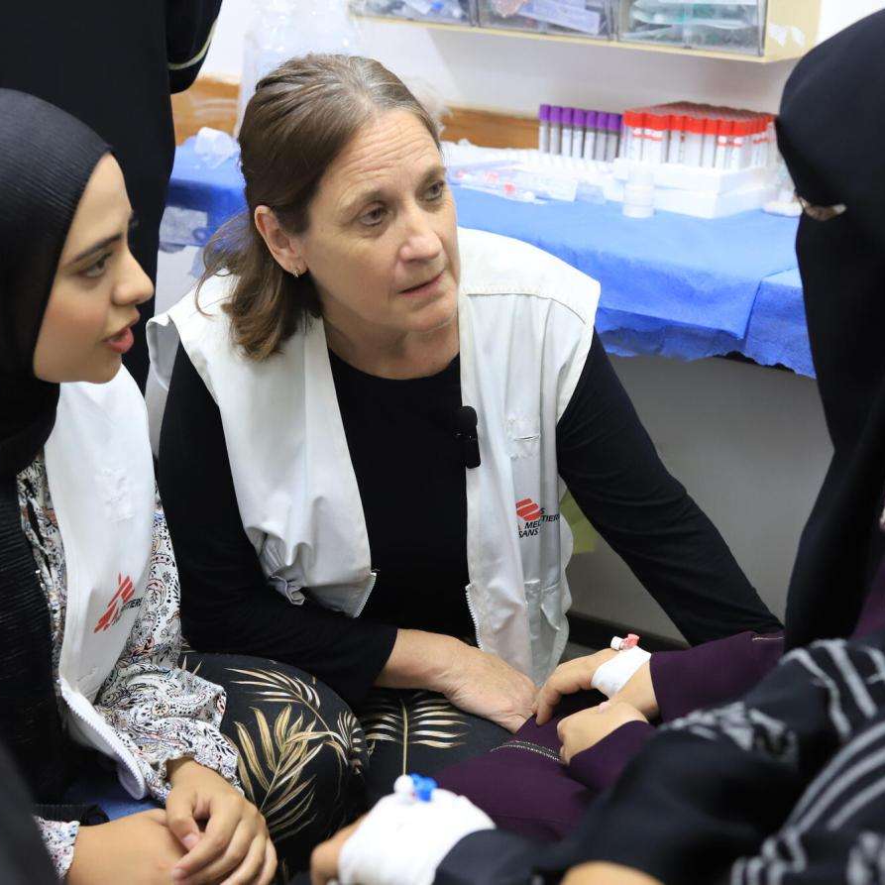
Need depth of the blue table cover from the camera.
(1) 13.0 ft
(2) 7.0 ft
2

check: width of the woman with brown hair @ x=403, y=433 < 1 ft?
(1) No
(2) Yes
1

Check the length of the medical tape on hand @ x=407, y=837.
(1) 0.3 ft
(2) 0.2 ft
1

